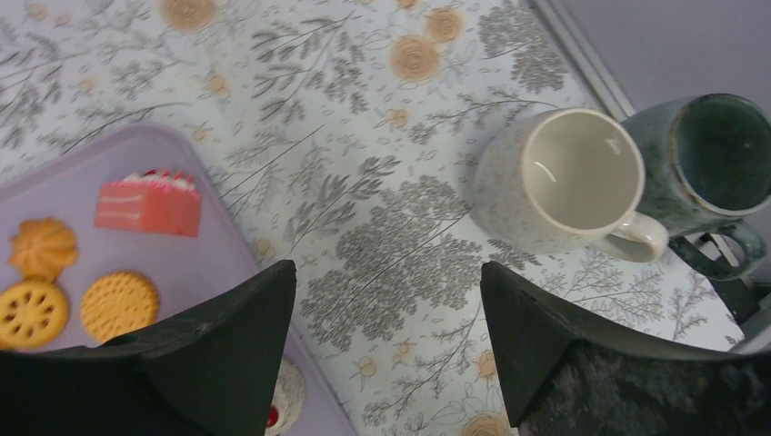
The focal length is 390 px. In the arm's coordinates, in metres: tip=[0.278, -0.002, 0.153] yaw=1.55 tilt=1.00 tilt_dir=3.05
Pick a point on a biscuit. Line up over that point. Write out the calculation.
Biscuit: pixel (119, 303)
Going straight down, the gripper lands at: (369, 271)
Offset right in the picture ≈ -0.169 m
Offset up in the picture ≈ -0.021 m
Picture right, in the arm's axes = (cos(yaw), sin(yaw)) = (cos(1.55), sin(1.55)) = (0.021, 1.000)
Picture up, in the arm's axes = (-sin(yaw), cos(yaw)) = (-1.000, 0.021)
Move = offset right × picture right + offset up × picture up = -0.169 × (0.021, 1.000) + (-0.021) × (-1.000, 0.021) = (0.017, -0.169) m
New position = tip + move = (0.278, -0.002) + (0.017, -0.169) = (0.295, -0.171) m
Length of the move = √(0.017² + (-0.169)²) = 0.170 m
Lined up before the move (within 0.02 m)? 0.170 ≥ 0.02, so no
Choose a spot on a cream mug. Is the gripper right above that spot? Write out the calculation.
Cream mug: pixel (560, 170)
Going straight down, the gripper lands at: (369, 271)
Offset right in the picture ≈ 0.144 m
Offset up in the picture ≈ 0.075 m
Picture right, in the arm's axes = (cos(yaw), sin(yaw)) = (cos(1.55), sin(1.55)) = (0.021, 1.000)
Picture up, in the arm's axes = (-sin(yaw), cos(yaw)) = (-1.000, 0.021)
Move = offset right × picture right + offset up × picture up = 0.144 × (0.021, 1.000) + 0.075 × (-1.000, 0.021) = (-0.072, 0.146) m
New position = tip + move = (0.278, -0.002) + (-0.072, 0.146) = (0.206, 0.144) m
Length of the move = √((-0.072)² + 0.146²) = 0.163 m
Lined up (within 0.02 m)? 0.163 ≥ 0.02, so no
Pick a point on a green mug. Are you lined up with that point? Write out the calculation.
Green mug: pixel (702, 135)
Going straight down, the gripper lands at: (369, 271)
Offset right in the picture ≈ 0.230 m
Offset up in the picture ≈ 0.092 m
Picture right, in the arm's axes = (cos(yaw), sin(yaw)) = (cos(1.55), sin(1.55)) = (0.021, 1.000)
Picture up, in the arm's axes = (-sin(yaw), cos(yaw)) = (-1.000, 0.021)
Move = offset right × picture right + offset up × picture up = 0.230 × (0.021, 1.000) + 0.092 × (-1.000, 0.021) = (-0.087, 0.232) m
New position = tip + move = (0.278, -0.002) + (-0.087, 0.232) = (0.191, 0.230) m
Length of the move = √((-0.087)² + 0.232²) = 0.248 m
Lined up (within 0.02 m)? 0.248 ≥ 0.02, so no
